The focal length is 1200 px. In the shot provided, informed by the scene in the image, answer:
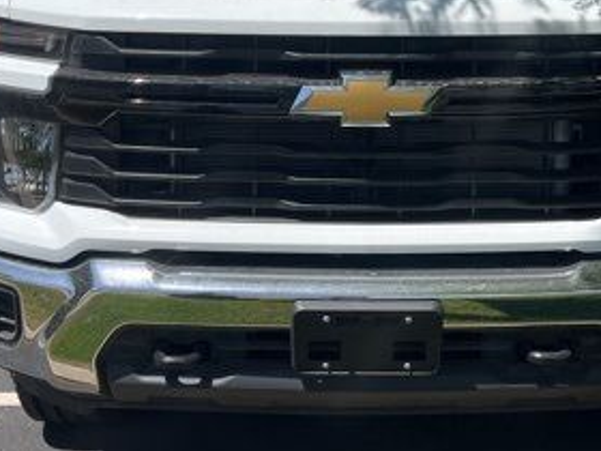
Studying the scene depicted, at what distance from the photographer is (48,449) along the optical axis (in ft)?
13.6

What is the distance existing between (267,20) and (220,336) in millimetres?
801

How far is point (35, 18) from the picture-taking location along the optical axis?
3189 mm

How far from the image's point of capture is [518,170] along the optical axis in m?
3.11

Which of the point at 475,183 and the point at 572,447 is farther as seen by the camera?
the point at 572,447

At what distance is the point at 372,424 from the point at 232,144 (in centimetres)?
150

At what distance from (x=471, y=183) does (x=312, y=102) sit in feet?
1.53

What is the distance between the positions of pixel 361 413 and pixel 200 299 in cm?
52

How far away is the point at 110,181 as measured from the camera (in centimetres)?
315

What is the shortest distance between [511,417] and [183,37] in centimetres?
195

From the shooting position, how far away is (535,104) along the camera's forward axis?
3034 millimetres

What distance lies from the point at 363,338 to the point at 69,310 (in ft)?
2.47

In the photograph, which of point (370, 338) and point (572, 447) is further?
point (572, 447)

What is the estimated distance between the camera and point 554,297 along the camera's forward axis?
2968 millimetres

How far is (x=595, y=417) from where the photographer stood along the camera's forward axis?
4107 mm

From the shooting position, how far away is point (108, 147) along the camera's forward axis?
3.14 m

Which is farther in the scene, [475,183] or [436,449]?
[436,449]

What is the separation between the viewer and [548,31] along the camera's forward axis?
3.00 meters

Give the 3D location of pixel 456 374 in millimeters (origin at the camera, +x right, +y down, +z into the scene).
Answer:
(395, 376, 3062)

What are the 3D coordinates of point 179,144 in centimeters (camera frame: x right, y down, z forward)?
(-31, -21, 314)

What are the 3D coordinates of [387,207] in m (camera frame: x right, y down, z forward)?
(0.22, -0.05, 3.10)
